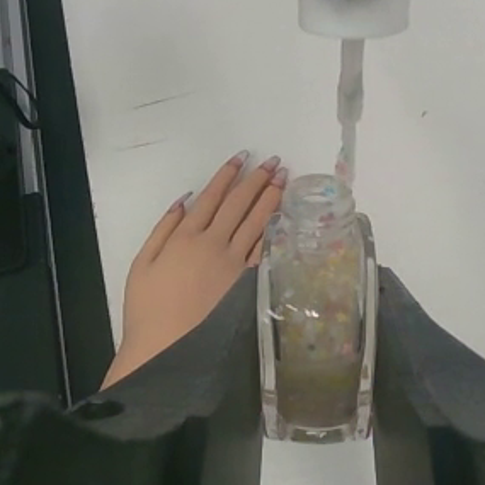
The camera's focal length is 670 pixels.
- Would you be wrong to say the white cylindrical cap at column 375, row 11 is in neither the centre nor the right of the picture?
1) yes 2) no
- 1) yes
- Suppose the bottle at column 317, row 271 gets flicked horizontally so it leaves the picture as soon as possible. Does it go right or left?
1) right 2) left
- 1) right
